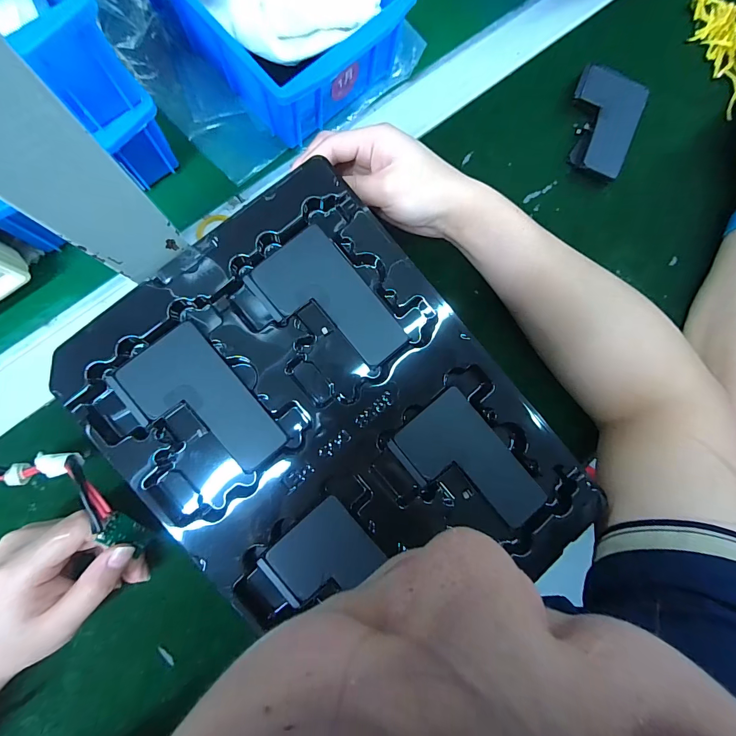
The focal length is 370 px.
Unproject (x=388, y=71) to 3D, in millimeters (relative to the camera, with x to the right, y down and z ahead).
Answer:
(17, -255, 314)

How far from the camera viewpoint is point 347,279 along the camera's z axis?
0.762 ft

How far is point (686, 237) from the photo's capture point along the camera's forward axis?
12.68 inches

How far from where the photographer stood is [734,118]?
0.341 metres

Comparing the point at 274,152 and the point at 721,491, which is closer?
the point at 721,491

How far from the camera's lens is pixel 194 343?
0.223 meters

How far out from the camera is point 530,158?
1.067 feet

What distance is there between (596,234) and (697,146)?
135 mm

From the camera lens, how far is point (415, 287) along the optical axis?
0.236 meters

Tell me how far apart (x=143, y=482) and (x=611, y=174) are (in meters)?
0.420

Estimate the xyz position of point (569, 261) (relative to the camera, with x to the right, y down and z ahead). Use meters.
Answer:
(0.141, -0.074, 0.254)

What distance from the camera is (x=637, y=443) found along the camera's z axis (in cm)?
24.1

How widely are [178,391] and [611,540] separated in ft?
0.918

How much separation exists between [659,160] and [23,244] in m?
0.531

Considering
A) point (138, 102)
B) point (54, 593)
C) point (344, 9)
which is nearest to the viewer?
point (54, 593)

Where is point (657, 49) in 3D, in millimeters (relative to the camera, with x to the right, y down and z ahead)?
(275, -304, 348)

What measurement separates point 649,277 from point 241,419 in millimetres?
355

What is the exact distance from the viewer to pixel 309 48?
27.1 centimetres

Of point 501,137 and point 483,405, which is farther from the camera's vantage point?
point 501,137

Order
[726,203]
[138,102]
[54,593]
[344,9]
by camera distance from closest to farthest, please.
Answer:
[54,593]
[138,102]
[344,9]
[726,203]

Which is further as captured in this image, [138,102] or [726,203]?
[726,203]

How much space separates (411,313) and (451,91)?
0.231m

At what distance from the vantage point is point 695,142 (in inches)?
13.36
